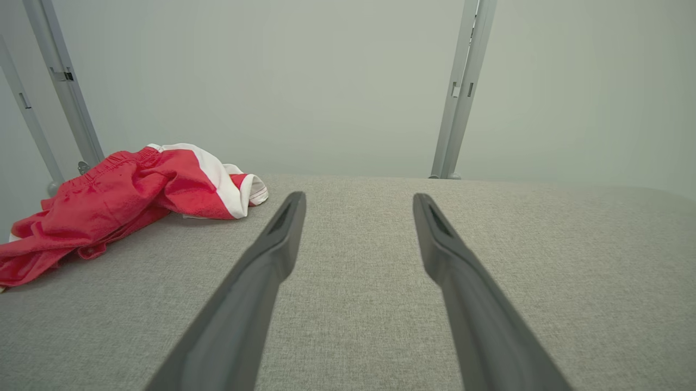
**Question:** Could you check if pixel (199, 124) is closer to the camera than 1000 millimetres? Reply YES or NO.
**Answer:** YES

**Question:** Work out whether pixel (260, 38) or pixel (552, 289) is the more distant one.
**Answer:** It's pixel (260, 38).

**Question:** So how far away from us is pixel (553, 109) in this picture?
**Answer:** 698 millimetres.

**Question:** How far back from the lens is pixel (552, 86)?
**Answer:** Depth: 670 millimetres.

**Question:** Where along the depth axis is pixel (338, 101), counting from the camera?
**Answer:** Depth: 686 millimetres.

